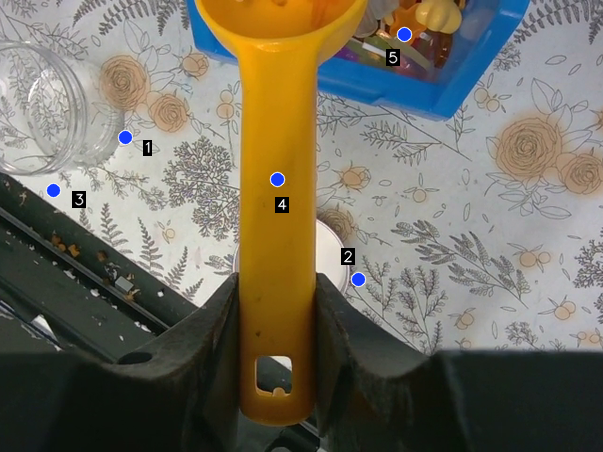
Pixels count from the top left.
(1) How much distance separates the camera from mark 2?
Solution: 30.7 cm
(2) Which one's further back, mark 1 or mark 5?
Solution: mark 1
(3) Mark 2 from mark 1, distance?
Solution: 20.6 cm
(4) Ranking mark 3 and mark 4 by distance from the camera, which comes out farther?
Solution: mark 3
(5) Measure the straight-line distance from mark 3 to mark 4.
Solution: 27.6 cm
